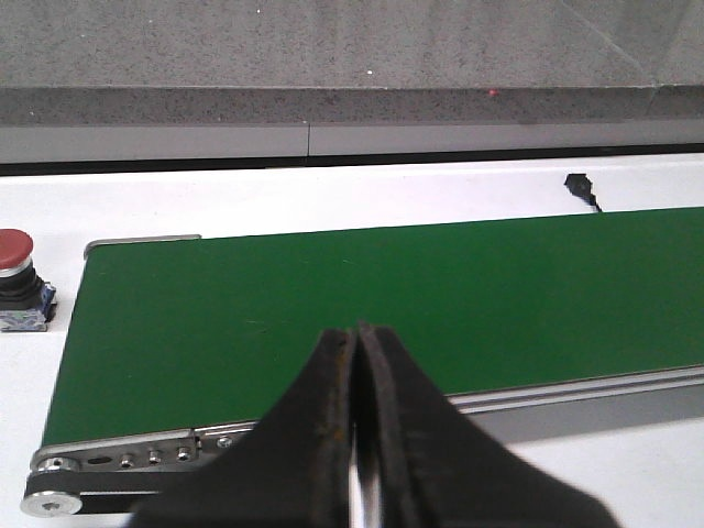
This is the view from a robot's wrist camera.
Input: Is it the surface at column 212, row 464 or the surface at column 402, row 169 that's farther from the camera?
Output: The surface at column 402, row 169 is further.
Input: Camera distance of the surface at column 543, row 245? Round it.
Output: 42 cm.
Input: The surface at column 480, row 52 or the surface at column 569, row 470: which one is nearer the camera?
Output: That would be the surface at column 569, row 470.
